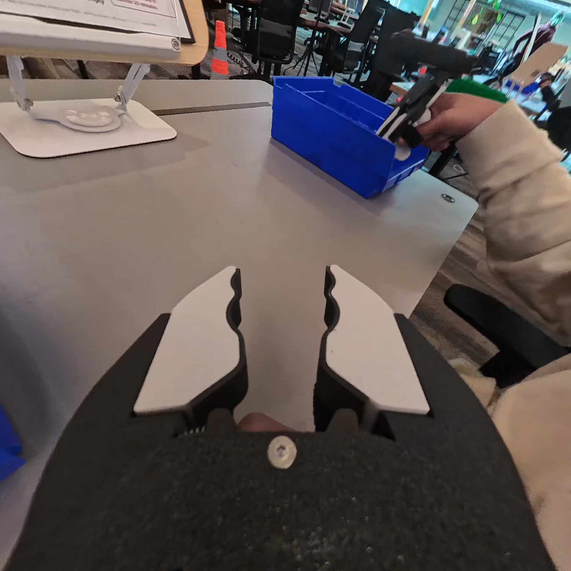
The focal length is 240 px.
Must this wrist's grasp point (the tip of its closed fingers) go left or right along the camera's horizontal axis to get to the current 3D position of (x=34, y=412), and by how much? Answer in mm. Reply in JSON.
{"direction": "left", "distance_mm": 173}

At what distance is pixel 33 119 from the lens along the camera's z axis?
0.36 m

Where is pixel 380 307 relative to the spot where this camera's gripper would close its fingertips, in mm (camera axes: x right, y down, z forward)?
(39, 18, -49)

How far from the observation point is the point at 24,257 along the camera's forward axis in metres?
0.23

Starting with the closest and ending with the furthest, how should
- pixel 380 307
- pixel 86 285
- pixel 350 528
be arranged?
pixel 350 528
pixel 380 307
pixel 86 285

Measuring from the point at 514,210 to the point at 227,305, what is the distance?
0.45 meters

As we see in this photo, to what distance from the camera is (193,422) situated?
0.06 m

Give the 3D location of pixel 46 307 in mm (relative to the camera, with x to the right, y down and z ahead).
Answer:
(-209, 19, 210)

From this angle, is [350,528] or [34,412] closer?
[350,528]

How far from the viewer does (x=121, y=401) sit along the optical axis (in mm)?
62

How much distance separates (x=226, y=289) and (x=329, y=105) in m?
0.68

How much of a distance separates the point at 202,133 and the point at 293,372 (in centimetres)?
48.2

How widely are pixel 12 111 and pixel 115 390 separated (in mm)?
558

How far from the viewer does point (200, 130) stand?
47.8cm

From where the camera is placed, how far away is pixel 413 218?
1.499 ft

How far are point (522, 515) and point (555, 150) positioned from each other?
485 millimetres

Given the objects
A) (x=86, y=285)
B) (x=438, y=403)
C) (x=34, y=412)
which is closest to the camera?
(x=438, y=403)

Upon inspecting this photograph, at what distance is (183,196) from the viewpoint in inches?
13.48

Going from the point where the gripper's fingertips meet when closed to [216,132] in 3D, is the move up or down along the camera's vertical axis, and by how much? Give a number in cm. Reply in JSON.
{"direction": "up", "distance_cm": 30.2}

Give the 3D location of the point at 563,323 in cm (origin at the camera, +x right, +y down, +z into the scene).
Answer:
(39.7, 5.4, 34.2)

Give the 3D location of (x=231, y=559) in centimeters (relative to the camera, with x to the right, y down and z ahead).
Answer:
(-0.8, 4.2, 3.7)

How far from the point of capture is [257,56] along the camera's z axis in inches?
94.15

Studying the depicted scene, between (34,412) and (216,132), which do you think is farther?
(216,132)

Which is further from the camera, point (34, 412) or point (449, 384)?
point (34, 412)

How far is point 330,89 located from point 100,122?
0.50m

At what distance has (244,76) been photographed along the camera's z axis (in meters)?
2.77

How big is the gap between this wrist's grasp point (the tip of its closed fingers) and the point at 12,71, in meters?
0.43
